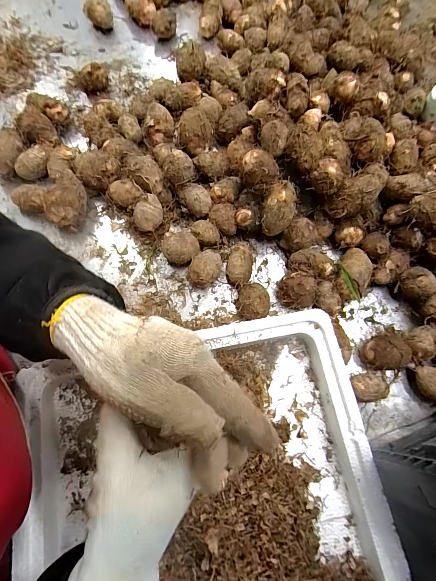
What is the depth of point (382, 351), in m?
0.376
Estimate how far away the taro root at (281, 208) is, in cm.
41.3
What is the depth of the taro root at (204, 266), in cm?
42.8
